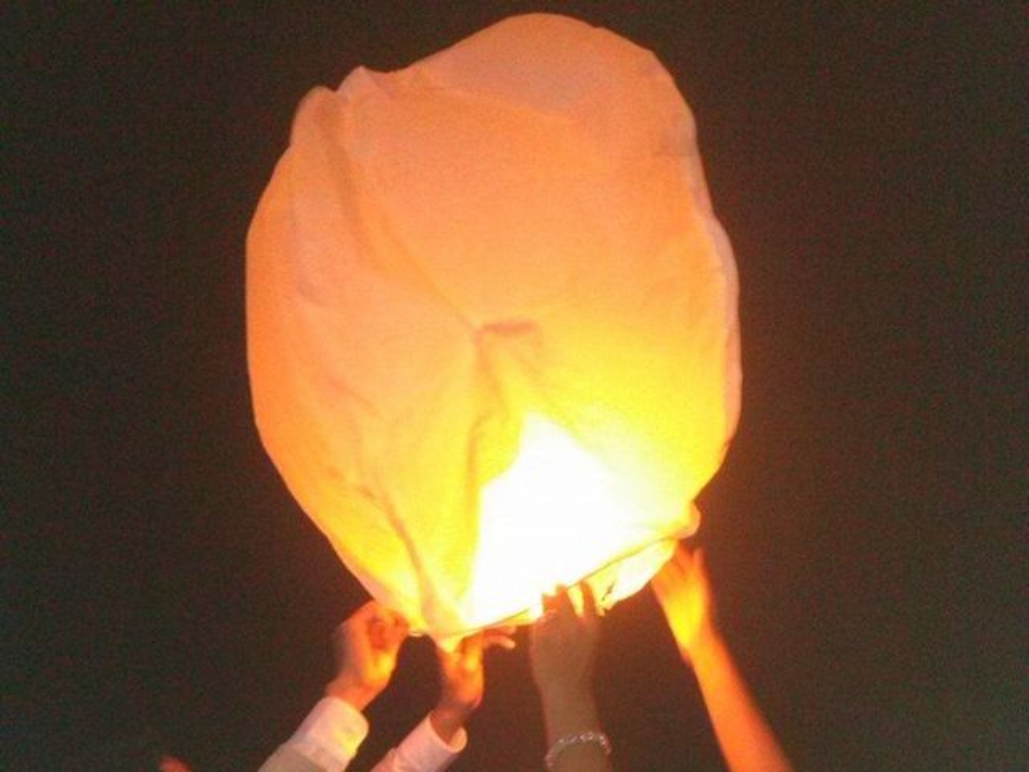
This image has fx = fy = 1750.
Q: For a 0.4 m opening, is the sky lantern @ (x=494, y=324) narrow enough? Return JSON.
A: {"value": false}
